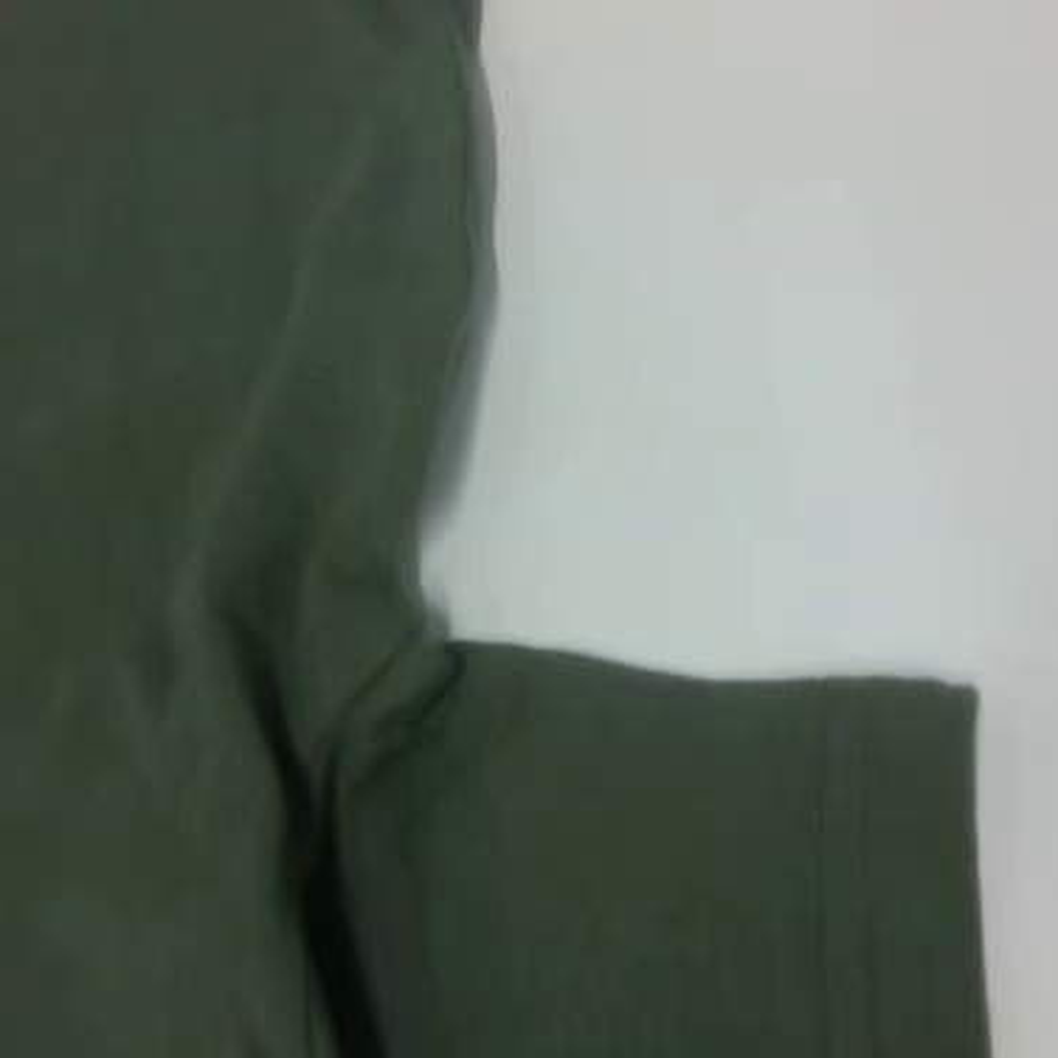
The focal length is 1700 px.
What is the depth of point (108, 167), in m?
0.333
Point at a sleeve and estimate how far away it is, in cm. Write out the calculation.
Location: (665, 915)
Edges: (370, 998), (983, 998)
Size in pixels = 983 - 370 = 613 px
True size ≈ 8.2 cm
Depth = focal length × true size / size in pixels = 1700 × 8.2 / 613 = 22.7 cm
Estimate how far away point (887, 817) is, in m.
0.228
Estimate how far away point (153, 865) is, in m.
0.264
